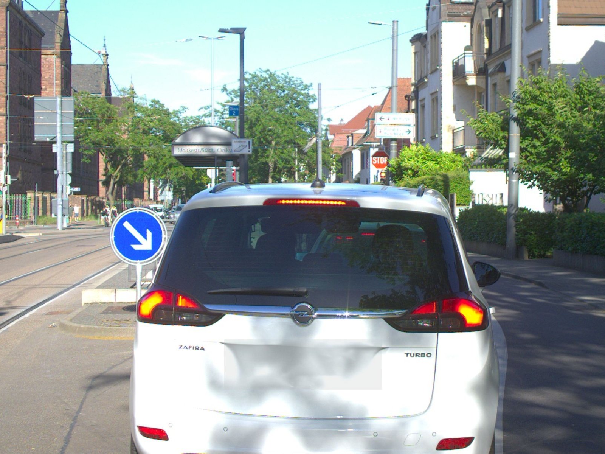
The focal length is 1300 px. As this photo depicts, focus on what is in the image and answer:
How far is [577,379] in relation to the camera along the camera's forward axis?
39.1 ft

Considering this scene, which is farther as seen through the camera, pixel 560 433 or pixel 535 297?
pixel 535 297

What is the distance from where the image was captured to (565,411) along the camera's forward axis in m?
10.1

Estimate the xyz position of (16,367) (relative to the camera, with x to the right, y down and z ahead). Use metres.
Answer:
(-2.66, 1.30, 12.05)

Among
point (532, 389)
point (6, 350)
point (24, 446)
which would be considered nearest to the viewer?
point (24, 446)

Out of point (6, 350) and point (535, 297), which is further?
point (535, 297)

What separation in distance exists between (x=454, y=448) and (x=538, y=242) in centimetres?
2896

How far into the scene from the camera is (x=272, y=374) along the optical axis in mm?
5868

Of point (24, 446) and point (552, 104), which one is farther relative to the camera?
point (552, 104)

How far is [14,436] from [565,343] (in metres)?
8.03

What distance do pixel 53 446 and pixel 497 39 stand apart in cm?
5752

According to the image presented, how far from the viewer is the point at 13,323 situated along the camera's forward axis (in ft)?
54.4

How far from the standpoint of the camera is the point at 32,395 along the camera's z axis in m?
10.3

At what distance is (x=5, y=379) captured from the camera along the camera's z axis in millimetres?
11281

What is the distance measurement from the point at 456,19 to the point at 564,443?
195 feet

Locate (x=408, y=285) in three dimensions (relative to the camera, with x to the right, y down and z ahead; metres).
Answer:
(0.48, 0.26, 5.80)

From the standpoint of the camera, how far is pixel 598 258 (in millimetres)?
28397

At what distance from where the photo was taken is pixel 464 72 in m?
66.8

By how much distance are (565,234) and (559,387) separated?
23.3m

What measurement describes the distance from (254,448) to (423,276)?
1.08m

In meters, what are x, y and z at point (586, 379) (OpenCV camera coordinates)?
(2.60, 1.39, 11.87)

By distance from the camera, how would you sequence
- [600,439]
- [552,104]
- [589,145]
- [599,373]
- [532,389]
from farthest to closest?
[552,104] > [589,145] > [599,373] > [532,389] > [600,439]

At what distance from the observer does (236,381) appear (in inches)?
231
